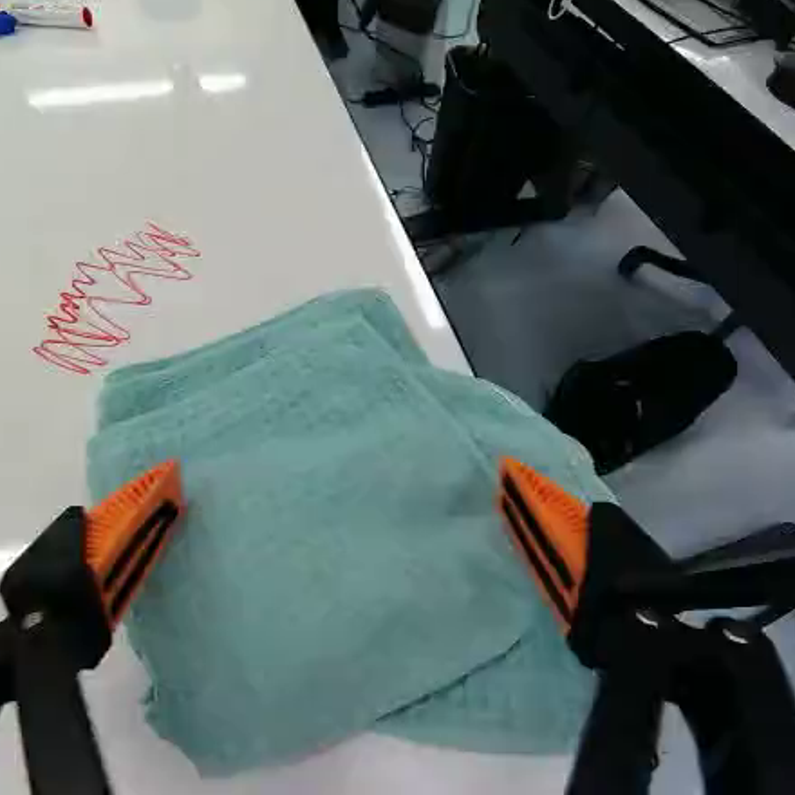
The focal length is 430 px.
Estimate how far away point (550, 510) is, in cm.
14.5
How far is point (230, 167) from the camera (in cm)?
32.7
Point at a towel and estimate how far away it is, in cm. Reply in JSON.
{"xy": [318, 604], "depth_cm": 16.1}
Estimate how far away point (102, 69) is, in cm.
38.5
